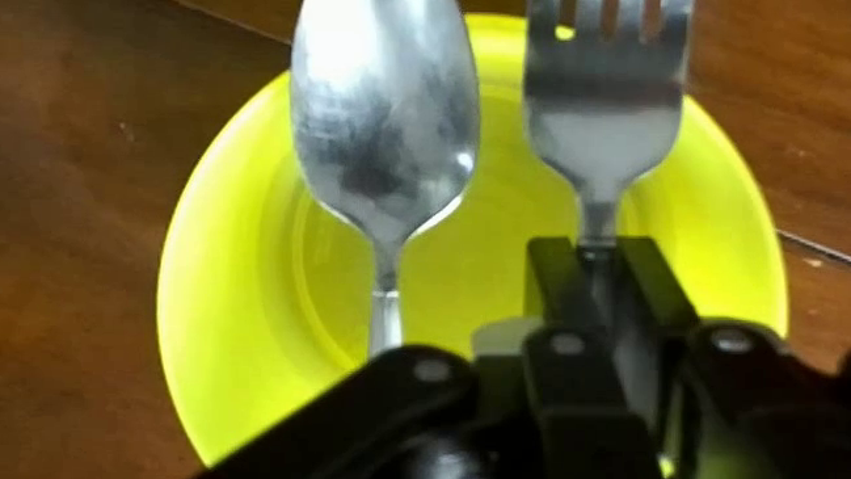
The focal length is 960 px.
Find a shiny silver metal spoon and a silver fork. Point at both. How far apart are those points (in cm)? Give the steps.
Shiny silver metal spoon: at (384, 92), depth ≈ 16.1 cm
Silver fork: at (601, 79), depth ≈ 16.4 cm
Difference in the image plane ≈ 3.7 cm
Depth difference = 16.4 - 16.1 = 0.3 cm
Total distance = sqrt(difference in the image plane^2 + depth difference^2) = sqrt(3.7^2 + 0.3^2) = 3.7 cm
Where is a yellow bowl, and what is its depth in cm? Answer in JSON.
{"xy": [262, 309], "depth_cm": 21.0}
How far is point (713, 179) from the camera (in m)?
0.182
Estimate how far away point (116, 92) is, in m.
0.221
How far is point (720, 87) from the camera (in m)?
0.220
